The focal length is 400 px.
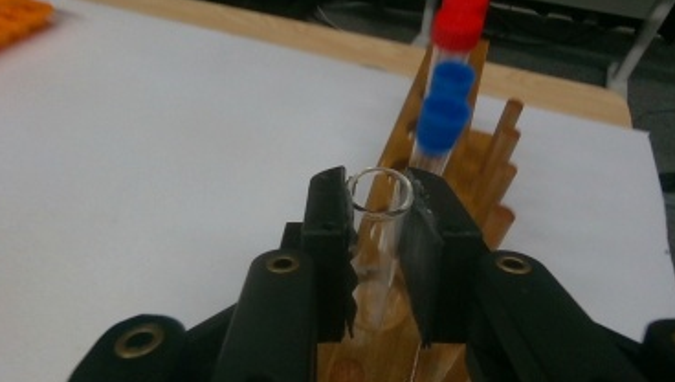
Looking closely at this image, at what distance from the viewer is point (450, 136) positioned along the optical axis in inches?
5.31

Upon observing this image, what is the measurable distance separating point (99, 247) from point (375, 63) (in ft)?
1.035

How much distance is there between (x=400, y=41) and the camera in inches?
66.86

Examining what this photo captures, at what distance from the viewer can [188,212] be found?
0.261 metres

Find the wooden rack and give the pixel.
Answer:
(459, 158)

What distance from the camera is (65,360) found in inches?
7.76

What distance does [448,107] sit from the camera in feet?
0.443

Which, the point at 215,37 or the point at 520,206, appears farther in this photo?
the point at 215,37

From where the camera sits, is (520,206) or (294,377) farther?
(520,206)

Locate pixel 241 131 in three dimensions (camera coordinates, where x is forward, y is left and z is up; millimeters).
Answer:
(318, 77, 48)

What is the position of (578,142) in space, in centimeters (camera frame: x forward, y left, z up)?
(31.5, -19.1, 3.9)

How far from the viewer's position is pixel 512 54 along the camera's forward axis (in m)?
1.647

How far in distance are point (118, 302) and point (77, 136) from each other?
162 millimetres

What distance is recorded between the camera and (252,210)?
0.264m

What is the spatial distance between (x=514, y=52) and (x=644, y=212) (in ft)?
5.257

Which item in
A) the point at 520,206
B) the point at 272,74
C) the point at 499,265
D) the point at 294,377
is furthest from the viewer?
the point at 272,74

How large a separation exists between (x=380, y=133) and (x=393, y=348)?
23.6 centimetres

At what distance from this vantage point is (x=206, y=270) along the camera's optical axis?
0.232 metres
